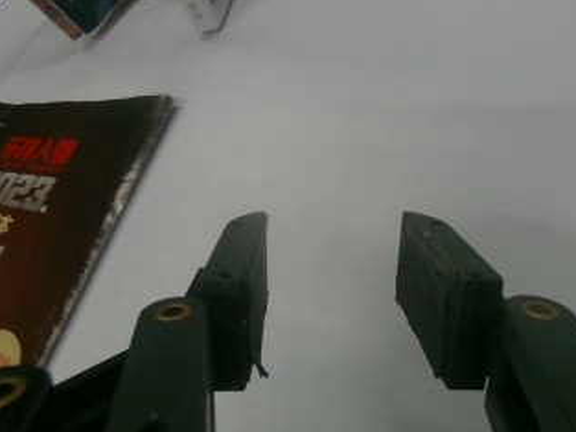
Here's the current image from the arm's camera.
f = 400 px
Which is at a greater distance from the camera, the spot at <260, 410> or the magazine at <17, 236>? the magazine at <17, 236>
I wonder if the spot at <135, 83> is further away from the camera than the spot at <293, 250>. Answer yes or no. yes
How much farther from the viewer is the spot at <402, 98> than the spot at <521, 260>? 1.9 inches
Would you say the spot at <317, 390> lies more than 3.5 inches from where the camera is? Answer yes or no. yes
